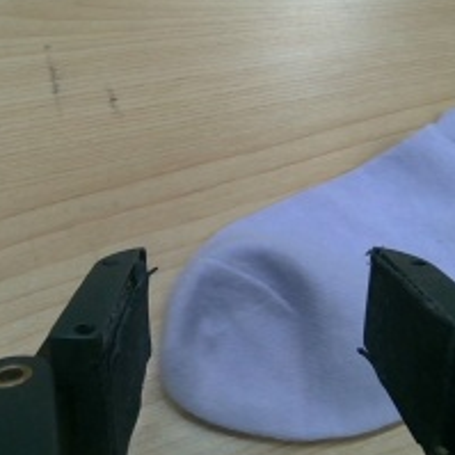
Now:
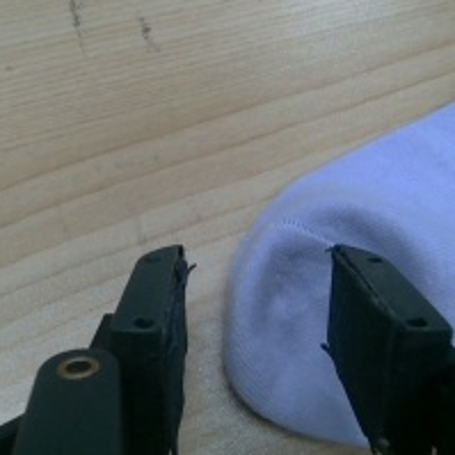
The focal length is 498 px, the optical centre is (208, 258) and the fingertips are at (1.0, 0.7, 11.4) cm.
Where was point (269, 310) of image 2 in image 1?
[197, 327]
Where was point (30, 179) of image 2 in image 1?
[9, 217]
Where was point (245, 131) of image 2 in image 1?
[189, 185]
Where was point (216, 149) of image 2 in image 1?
[164, 199]
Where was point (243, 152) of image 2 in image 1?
[186, 201]
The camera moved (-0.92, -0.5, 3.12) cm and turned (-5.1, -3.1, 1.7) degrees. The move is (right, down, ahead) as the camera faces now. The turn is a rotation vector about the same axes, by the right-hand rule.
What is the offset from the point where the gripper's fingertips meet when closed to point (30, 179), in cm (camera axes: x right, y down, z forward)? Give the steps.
In image 1: (9, 217)
Lens distortion: small
Without the rotation = (9, 217) rotated by (5.1, 3.1, -1.7) degrees = (36, 179)
Shift in x = 36 − 30 = 6 px, too small to triangulate
Depth by eye ≈ 14.0 cm
Right of the camera = (x − centre x) × depth ÷ focal length = (30 − 208) × 14.0 ÷ 498 = -5.0 cm
Down from the camera = (y − centre y) × depth ÷ focal length = (179 − 258) × 14.0 ÷ 498 = -2.2 cm
Offset = (right, down, depth) − fingertips = (-5.0, -2.2, 14.0) − (1.0, 0.7, 11.4) = (-6.0, -2.9, 2.6) cm
Would the fingertips close on that exact spot? no
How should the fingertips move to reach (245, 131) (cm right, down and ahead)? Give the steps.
In image 1: (189, 185)
Lens distortion: small
Without the rotation = (189, 185) rotated by (5.1, 3.1, -1.7) degrees = (213, 139)
Shift in x = 213 − 245 = -32 px
Pixels from centre = 213 − 208 = 5 px
Depth = (focal length × move right − pixels from centre × move ahead) ÷ shift = (498 × (-0.92) − 5 × 3.12) ÷ (-32) = (-458.16 − 15.6) ÷ (-32) = -473.76 ÷ (-32) = 14.8 cm
Right of the camera = (x − centre x) × depth ÷ focal length = (245 − 208) × 14.8 ÷ 498 = 1.1 cm
Down from the camera = (y − centre y) × depth ÷ focal length = (131 − 258) × 14.8 ÷ 498 = -3.8 cm
Offset = (right, down, depth) − fingertips = (1.1, -3.8, 14.8) − (1.0, 0.7, 11.4) = (0.1, -4.5, 3.4) cm
Would the fingertips close on that exact spot? no
